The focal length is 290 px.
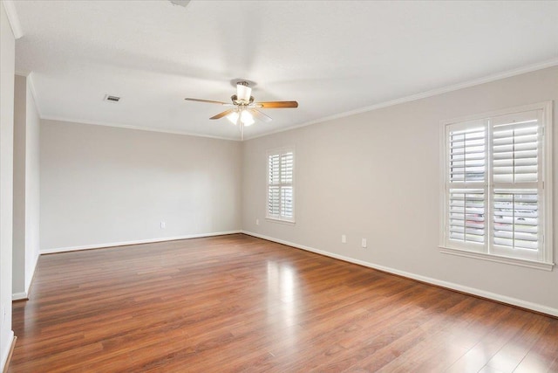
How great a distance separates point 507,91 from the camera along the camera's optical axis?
3.10m

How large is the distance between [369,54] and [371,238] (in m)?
2.72

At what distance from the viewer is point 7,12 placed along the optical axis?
6.72ft

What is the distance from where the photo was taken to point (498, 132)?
10.3 ft

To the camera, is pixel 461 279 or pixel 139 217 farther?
pixel 139 217

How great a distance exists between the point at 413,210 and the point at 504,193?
1.04 metres

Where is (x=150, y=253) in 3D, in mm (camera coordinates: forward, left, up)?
(5273, 2342, -1223)

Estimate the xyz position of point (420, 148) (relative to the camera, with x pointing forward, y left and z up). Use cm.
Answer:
(382, -187, 50)

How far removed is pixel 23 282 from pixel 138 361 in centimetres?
212

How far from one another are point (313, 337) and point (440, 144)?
2.75 meters

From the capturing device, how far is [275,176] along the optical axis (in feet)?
21.3

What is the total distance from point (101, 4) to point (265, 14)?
1.14 m

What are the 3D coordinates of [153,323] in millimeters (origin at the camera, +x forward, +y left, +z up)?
(2635, 1146, -1246)

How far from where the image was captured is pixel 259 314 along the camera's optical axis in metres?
2.83

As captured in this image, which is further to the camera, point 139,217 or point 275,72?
point 139,217

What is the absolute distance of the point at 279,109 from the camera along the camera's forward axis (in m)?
4.71

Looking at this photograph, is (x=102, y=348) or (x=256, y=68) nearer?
(x=102, y=348)

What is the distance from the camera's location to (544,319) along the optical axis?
273 cm

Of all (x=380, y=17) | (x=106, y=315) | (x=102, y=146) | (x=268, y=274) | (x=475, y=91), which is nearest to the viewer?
(x=380, y=17)

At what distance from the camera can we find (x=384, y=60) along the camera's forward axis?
112 inches

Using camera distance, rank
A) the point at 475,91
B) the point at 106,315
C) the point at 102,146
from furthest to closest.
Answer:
the point at 102,146, the point at 475,91, the point at 106,315

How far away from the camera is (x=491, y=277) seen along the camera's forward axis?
3.19 meters

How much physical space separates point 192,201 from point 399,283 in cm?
479
